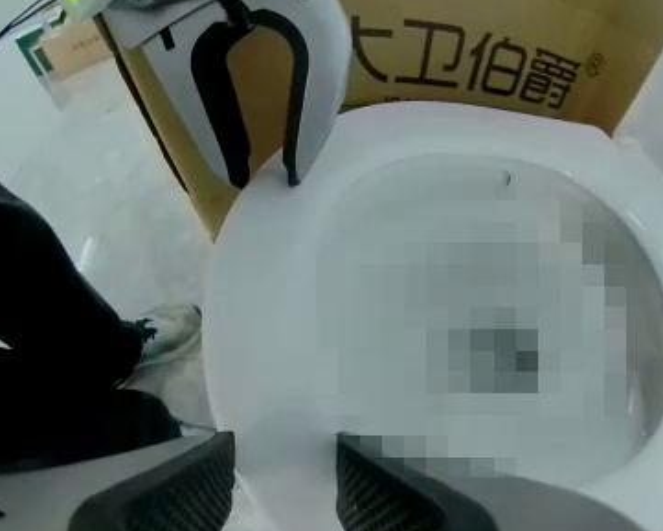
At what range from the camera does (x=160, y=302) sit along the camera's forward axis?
0.53 meters

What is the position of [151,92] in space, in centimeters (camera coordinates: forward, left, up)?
(24.3, 19.0, 19.7)

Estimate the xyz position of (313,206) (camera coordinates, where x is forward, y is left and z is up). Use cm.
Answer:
(14.5, 0.9, 3.1)

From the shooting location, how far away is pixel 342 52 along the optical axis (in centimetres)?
11.1

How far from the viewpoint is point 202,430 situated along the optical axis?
39.1cm

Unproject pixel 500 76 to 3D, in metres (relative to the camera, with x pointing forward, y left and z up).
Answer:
(0.288, -0.210, 0.230)

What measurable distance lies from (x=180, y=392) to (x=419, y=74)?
605 millimetres

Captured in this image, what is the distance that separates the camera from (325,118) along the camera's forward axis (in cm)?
12.9

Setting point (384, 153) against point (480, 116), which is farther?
point (480, 116)

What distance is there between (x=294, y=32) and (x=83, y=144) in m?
1.38

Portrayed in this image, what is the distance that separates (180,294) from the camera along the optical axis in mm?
545

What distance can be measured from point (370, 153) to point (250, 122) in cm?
21.0

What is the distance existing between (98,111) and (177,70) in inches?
63.87

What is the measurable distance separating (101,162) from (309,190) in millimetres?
1115

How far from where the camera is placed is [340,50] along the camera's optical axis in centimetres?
11.0

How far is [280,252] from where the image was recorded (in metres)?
0.13

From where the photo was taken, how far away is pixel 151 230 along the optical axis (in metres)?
0.64

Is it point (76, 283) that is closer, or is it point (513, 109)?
point (76, 283)

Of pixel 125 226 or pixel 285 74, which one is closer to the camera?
pixel 285 74

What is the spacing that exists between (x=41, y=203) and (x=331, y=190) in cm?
120.4

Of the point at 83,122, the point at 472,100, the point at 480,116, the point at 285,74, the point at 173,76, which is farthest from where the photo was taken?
the point at 83,122

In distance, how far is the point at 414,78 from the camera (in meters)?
0.29

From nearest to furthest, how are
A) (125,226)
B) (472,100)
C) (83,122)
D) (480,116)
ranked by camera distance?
(480,116), (472,100), (125,226), (83,122)
